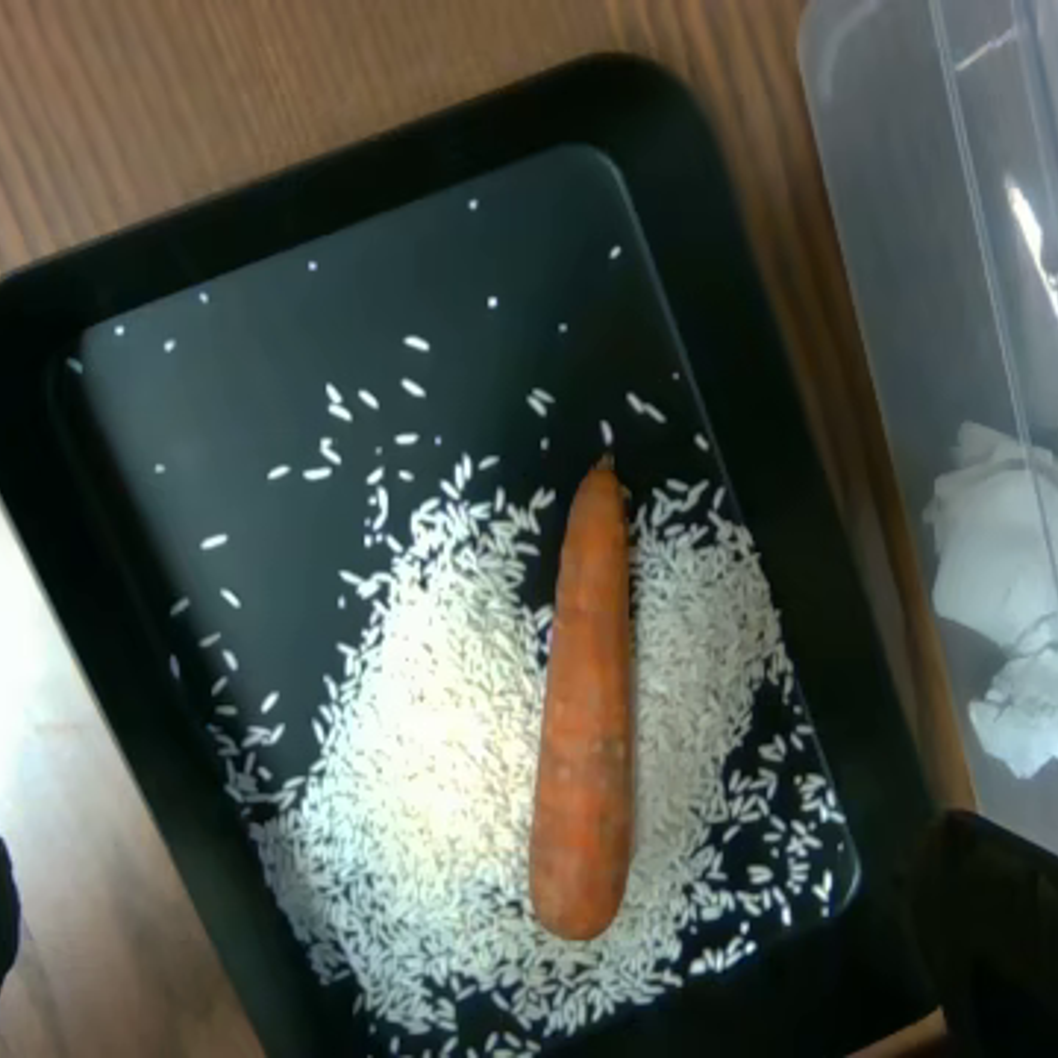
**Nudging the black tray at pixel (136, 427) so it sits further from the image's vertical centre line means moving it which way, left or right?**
Left

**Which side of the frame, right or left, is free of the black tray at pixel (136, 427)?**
Right

